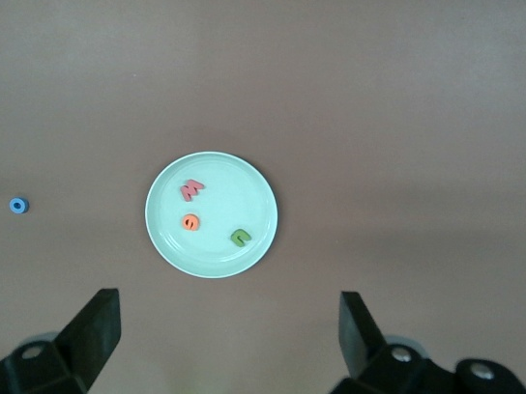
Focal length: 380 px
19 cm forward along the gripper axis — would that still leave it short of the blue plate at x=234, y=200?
yes
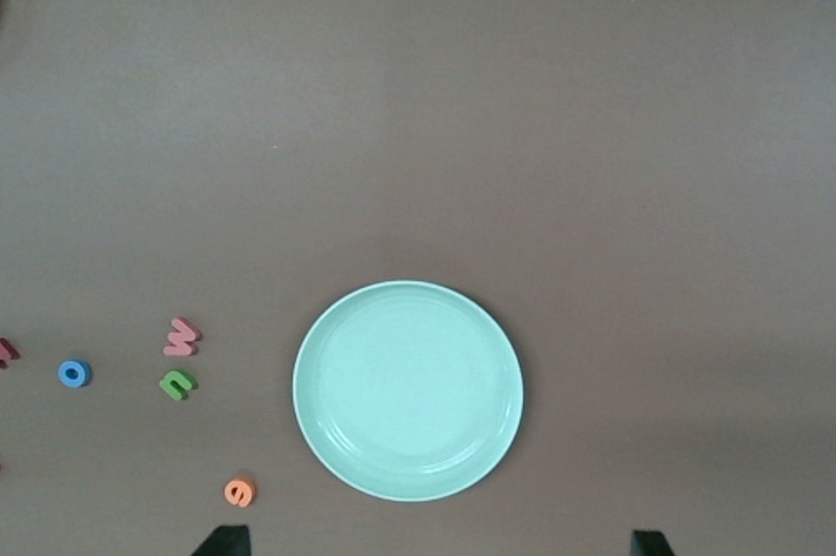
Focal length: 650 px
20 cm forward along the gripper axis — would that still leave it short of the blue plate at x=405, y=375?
yes
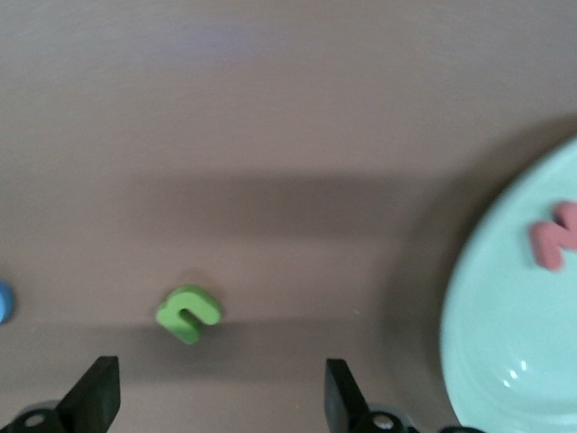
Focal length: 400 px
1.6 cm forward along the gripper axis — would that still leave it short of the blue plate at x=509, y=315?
yes
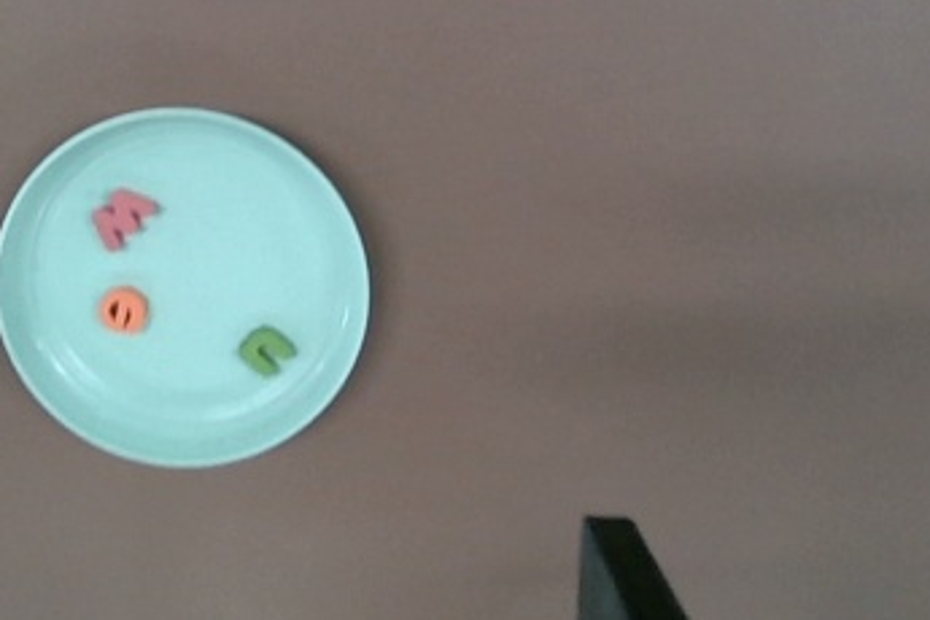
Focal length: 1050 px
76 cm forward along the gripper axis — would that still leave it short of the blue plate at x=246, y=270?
no
